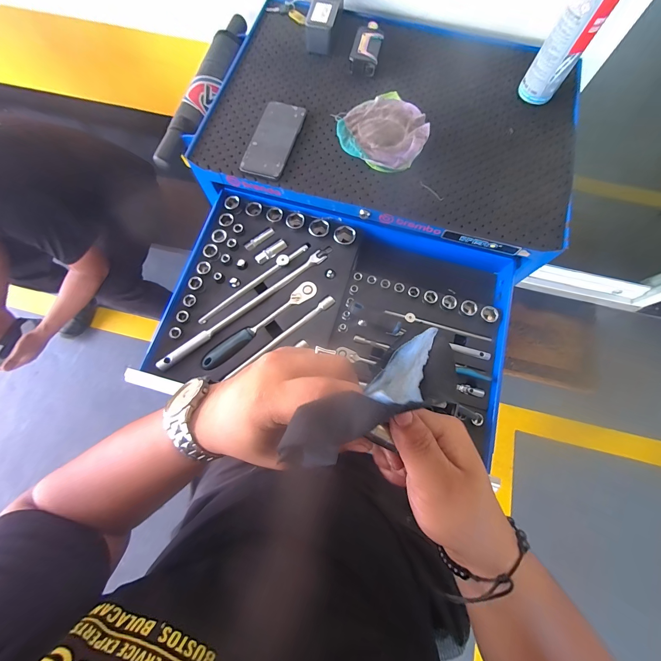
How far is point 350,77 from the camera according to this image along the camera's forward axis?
1.921 ft

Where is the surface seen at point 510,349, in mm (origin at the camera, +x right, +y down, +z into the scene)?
(845, 91, 1399)

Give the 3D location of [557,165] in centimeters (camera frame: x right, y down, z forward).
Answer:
(39.7, -28.9, 52.2)

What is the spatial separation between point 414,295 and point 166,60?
165.2 cm

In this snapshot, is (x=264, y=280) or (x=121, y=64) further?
(x=121, y=64)

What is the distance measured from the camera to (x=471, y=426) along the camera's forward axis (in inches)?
19.38

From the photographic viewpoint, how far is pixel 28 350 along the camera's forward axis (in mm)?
897

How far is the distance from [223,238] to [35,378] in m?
1.558

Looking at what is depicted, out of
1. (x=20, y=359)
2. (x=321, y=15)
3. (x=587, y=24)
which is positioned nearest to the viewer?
(x=587, y=24)

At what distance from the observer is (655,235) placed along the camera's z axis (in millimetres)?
1479

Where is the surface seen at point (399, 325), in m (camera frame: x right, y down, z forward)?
(0.120, -0.009, 0.519)

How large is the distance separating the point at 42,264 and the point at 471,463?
5.071 feet

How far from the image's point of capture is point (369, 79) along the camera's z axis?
0.579 metres

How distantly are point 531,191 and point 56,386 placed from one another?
79.30 inches

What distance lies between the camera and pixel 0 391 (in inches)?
57.77

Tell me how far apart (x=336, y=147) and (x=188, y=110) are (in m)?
0.323

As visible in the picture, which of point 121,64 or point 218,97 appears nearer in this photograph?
point 218,97

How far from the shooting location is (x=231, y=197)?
0.590 m

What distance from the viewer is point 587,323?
4.673 ft

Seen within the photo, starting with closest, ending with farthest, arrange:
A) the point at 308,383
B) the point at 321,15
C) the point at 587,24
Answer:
the point at 308,383 → the point at 587,24 → the point at 321,15

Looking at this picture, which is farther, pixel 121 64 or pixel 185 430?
pixel 121 64

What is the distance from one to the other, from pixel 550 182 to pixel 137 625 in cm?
75.4

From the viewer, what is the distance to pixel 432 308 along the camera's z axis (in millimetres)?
548
